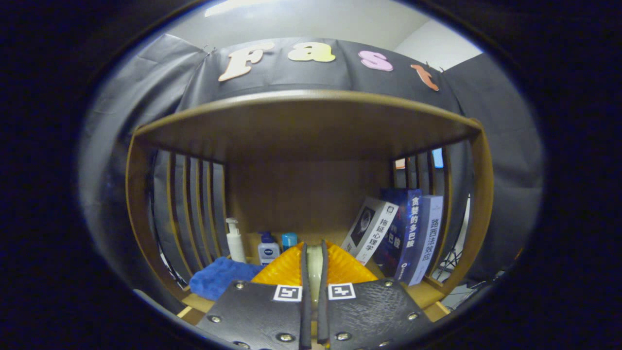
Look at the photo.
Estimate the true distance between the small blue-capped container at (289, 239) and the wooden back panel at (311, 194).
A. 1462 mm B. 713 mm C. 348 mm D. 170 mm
D. 170 mm

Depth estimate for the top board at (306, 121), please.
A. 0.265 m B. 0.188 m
B. 0.188 m

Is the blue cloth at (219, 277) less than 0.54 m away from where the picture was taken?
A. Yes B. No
A. Yes

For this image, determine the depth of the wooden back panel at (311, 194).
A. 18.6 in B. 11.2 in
A. 18.6 in

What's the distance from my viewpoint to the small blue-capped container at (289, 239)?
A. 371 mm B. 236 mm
A. 371 mm

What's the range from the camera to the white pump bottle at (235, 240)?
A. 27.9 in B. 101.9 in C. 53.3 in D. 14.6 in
D. 14.6 in

